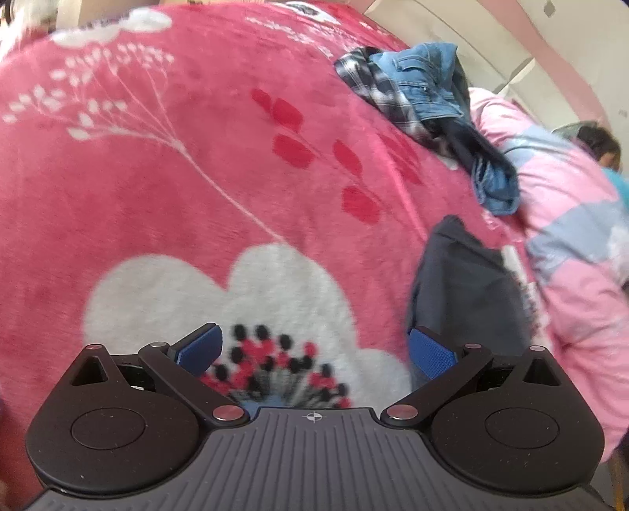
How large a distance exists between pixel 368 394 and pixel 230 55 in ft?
1.327

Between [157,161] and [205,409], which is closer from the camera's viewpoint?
[205,409]

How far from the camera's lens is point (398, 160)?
37.7cm

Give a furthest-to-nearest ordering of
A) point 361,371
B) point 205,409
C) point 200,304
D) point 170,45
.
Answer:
point 170,45 > point 361,371 > point 200,304 > point 205,409

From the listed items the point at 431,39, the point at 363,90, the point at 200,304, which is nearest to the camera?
the point at 200,304

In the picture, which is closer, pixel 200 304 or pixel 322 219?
pixel 200 304

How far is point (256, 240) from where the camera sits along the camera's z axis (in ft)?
0.676

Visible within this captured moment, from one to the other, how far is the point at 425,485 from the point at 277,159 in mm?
262

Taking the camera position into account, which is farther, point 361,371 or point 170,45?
point 170,45

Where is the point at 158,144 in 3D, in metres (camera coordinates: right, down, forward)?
(-0.121, -0.089, 0.192)

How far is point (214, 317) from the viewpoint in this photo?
168 mm

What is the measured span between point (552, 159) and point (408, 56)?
414 millimetres

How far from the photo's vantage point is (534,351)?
0.265 feet

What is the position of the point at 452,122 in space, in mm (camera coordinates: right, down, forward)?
(247, -248, 449)

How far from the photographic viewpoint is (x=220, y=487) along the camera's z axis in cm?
3.8

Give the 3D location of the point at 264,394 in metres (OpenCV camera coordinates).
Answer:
(-0.031, 0.082, 0.165)

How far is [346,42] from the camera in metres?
0.563

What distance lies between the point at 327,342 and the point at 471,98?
879 millimetres

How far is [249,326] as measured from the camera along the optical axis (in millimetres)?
177

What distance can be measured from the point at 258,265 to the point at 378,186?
187mm

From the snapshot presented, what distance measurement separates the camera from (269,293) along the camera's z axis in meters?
0.194

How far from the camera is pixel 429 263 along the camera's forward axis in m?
0.248

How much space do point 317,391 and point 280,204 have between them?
0.145 meters
